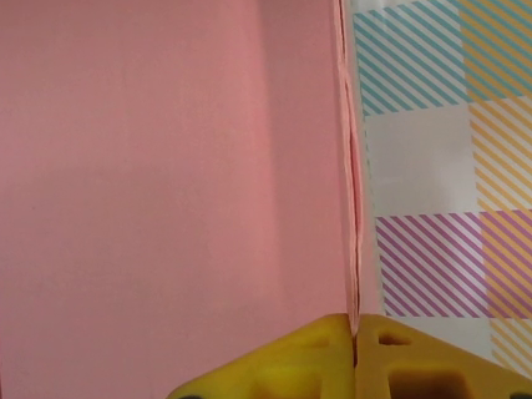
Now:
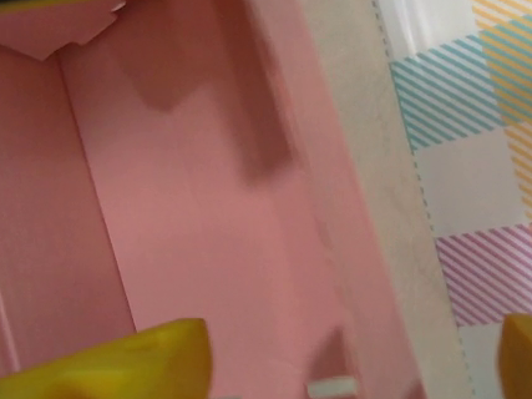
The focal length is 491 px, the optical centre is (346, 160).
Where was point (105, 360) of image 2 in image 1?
on the gripper
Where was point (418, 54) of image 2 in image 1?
[385, 8]
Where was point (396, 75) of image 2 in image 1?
[358, 28]
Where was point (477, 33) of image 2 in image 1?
out of view
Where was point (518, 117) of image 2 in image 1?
[486, 95]
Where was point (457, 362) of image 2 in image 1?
hidden
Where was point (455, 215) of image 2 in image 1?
[400, 194]
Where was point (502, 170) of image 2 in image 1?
[460, 150]
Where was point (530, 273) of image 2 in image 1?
[472, 266]
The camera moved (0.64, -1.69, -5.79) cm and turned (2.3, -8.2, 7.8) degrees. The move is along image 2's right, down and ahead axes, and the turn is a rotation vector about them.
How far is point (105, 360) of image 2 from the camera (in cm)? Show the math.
In image 1: it moves with the camera, so can't triangulate
Depth ≈ 7.5 cm
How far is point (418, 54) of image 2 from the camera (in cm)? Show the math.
In image 1: (385, 8)
Lens distortion: small
Corrected for the turn = (385, 8) rotated by (-2.3, 8.2, -7.8) degrees = (436, 18)
Parallax in y = 18 - 54 = -36 px
Pixels from centre = 18 - 160 = -142 px
Depth = (focal length · move down - pixels from centre · move ahead) / parallax = (491 · (-1.69) - (-142) · (-5.79)) / (-36) = (-829.79 - 822.18) / (-36) = -1651.97 / (-36) = 45.9 cm
